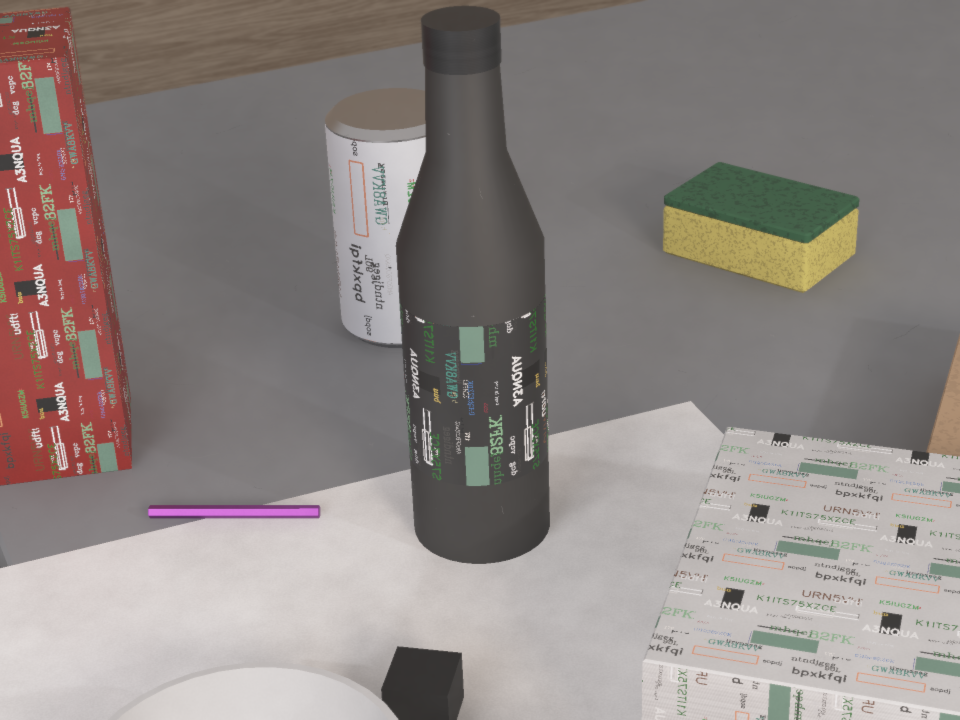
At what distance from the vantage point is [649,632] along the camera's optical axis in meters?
0.700

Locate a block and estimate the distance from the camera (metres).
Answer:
(424, 684), 0.644 metres

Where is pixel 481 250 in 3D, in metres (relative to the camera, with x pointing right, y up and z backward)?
(0.001, 0.042, -0.675)

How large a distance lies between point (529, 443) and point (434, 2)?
9.183 feet

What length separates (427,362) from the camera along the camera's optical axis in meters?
0.703

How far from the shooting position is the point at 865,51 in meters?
1.278

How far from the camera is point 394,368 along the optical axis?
2.935 feet

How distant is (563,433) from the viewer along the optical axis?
0.833 m

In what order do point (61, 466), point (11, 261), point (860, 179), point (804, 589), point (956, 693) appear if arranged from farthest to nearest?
1. point (860, 179)
2. point (61, 466)
3. point (11, 261)
4. point (804, 589)
5. point (956, 693)

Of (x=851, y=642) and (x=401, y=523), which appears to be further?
(x=401, y=523)

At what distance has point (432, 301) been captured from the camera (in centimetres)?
68.7

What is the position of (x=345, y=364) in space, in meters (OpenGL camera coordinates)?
(-0.069, -0.002, -0.900)

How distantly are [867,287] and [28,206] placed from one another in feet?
1.494

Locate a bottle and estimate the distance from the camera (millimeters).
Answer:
[473,311], 684 millimeters

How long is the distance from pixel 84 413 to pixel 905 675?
15.73 inches

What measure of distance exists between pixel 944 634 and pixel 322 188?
59.7 centimetres

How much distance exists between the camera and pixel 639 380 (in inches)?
34.45

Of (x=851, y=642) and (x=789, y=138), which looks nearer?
(x=851, y=642)

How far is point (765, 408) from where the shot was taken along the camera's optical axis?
847 millimetres
